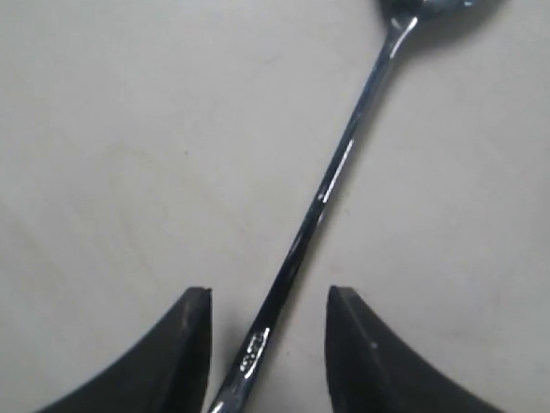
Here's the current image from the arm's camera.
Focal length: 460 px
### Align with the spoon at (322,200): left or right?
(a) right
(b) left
a

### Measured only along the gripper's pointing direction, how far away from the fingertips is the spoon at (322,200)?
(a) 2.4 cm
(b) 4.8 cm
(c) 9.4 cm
a

